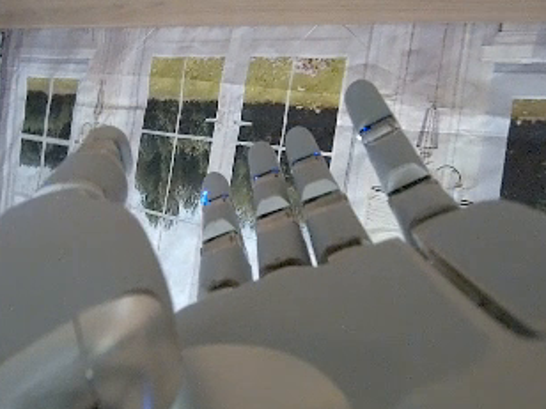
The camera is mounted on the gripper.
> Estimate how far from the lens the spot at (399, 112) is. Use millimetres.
about 536 millimetres
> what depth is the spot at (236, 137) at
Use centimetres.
about 61.2 centimetres
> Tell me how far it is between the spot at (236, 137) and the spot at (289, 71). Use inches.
about 4.7 inches
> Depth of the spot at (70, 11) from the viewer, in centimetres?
about 64.1 centimetres
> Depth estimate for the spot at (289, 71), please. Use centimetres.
about 58.6 centimetres
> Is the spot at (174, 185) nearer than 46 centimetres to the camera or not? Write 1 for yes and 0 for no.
0
